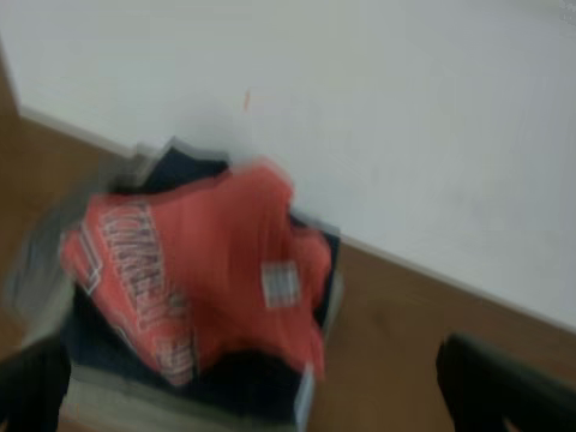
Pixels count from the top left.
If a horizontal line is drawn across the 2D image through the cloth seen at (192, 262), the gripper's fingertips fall below it.
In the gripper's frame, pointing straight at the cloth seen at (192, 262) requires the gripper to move down.
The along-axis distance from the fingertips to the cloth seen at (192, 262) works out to 9 inches.
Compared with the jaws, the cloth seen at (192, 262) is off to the left.
